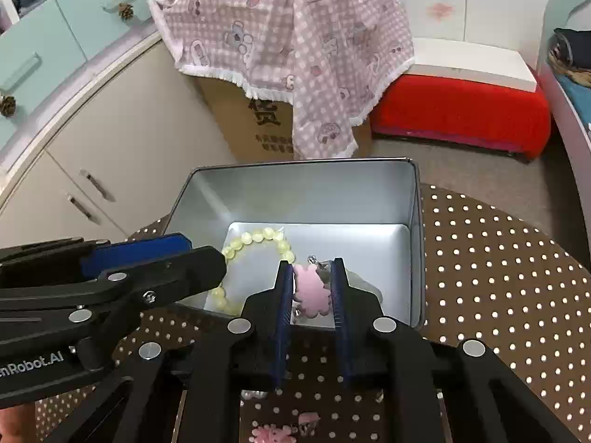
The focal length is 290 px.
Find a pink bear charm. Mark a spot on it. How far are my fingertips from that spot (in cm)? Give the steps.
Where the fingertips would meet: at (310, 282), depth ≈ 12.9 cm
Pink bear charm: at (312, 295), depth ≈ 11.6 cm
Forward = object depth - fingertip depth = 11.6 - 12.9 = -1.3 cm
Right of the fingertips ≈ 0.0 cm
Down from the fingertips ≈ 0.2 cm
Straight-line distance = √(forward² + right² + down²) = √((-1.3)² + 0.0² + 0.2²) = 1.3 cm
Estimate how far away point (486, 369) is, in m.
0.054
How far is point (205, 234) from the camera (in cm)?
19.6
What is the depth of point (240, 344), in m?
0.072
